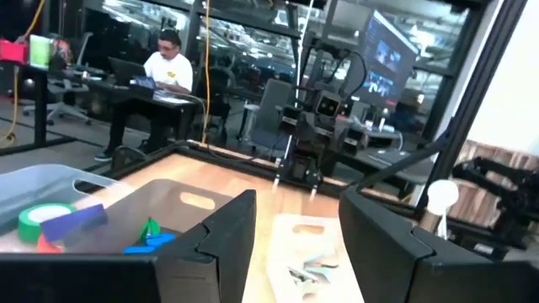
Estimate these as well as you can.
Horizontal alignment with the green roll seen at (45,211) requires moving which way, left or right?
left

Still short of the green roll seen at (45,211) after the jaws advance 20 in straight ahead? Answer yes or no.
no

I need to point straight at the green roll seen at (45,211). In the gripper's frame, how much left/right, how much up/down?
left: 12.9 in / down: 5.9 in

